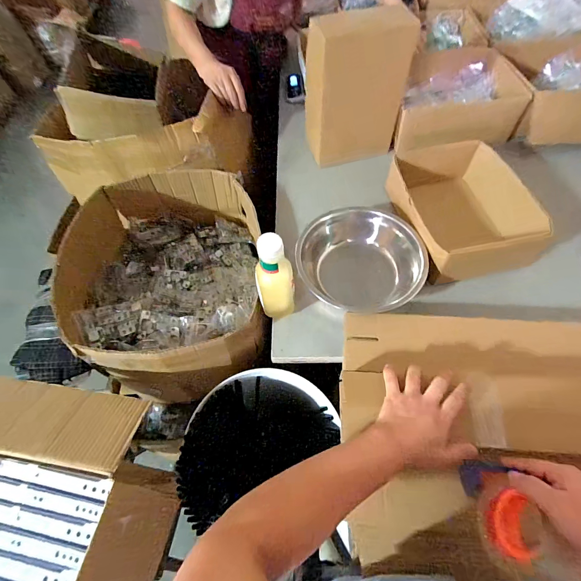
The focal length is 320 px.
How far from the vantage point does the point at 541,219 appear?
0.639m

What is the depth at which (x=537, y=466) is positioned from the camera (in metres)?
0.371

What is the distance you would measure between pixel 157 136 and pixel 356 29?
490mm

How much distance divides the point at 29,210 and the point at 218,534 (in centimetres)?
165.1

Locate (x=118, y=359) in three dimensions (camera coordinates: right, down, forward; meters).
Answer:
(-0.312, 0.125, 0.590)

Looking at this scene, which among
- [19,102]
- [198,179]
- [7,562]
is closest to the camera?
[7,562]

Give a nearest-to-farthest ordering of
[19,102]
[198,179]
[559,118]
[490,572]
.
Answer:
[490,572], [198,179], [559,118], [19,102]

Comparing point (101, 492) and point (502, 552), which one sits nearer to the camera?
point (502, 552)

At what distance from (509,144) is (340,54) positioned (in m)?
0.520

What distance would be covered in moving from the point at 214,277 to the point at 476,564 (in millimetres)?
740

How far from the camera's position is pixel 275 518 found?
32.0 centimetres

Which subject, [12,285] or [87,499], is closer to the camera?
[87,499]

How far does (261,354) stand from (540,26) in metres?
1.316

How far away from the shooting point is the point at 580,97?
0.959 meters

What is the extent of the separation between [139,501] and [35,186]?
5.205 feet

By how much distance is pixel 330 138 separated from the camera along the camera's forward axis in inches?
31.76

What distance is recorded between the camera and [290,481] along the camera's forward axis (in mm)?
349

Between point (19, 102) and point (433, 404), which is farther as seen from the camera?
point (19, 102)

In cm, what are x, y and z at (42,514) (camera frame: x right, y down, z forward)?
(-39.2, 35.5, 51.2)

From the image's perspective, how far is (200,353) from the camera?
0.598 m

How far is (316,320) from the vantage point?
67.5cm

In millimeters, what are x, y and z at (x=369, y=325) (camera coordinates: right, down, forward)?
(144, 63, 589)

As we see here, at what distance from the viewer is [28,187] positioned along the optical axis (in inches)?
57.36
